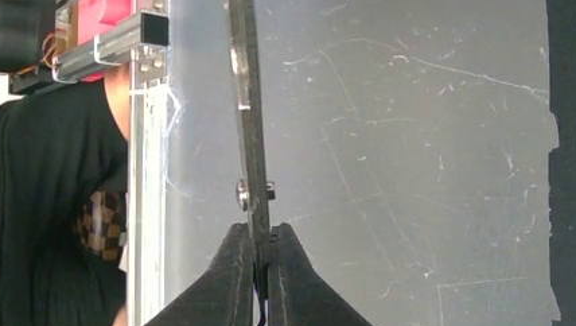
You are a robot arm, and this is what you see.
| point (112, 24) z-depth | 65.7 centimeters |
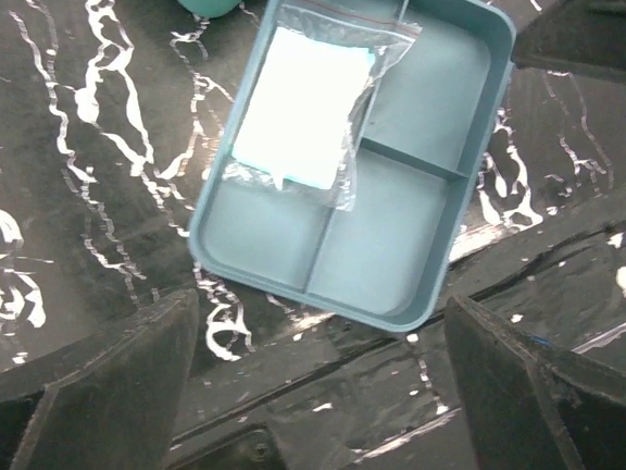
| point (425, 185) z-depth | 31.9 centimeters |
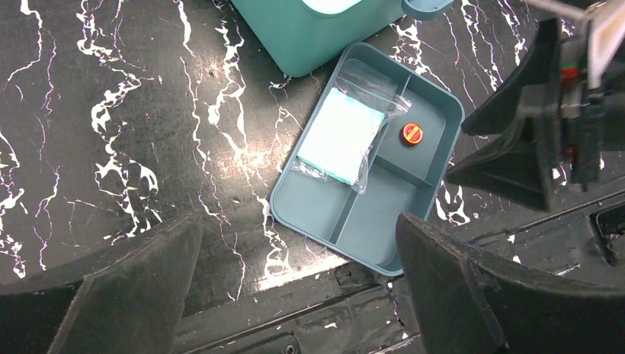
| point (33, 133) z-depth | 29.1 centimeters |
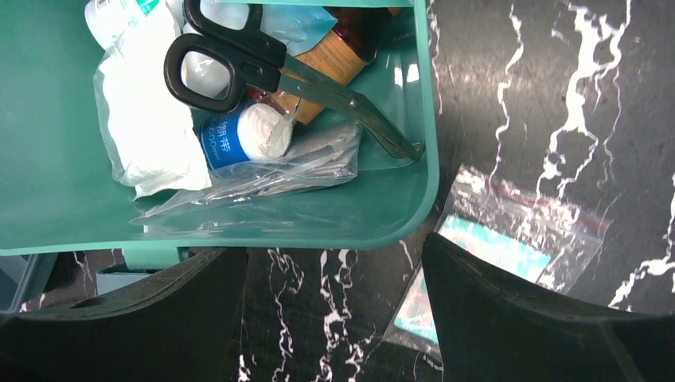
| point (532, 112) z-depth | 19.5 centimeters |
